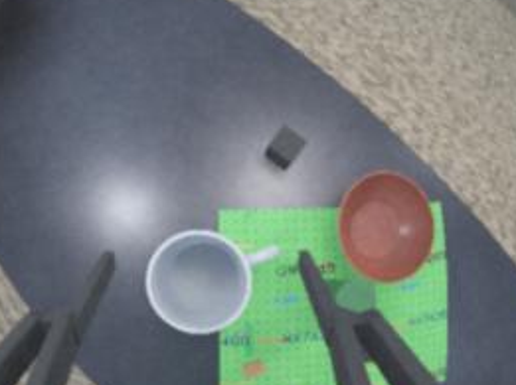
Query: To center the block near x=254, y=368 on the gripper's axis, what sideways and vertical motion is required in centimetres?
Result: 4.4 centimetres right and 20.6 centimetres down, then it's aligned.
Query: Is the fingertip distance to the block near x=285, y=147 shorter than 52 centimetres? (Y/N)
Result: Y.
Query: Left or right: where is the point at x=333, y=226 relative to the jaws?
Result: My answer: right.
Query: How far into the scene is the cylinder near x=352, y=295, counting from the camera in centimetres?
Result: Estimated at 29.2 centimetres.
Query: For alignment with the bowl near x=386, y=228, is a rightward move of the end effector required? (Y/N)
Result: Y.
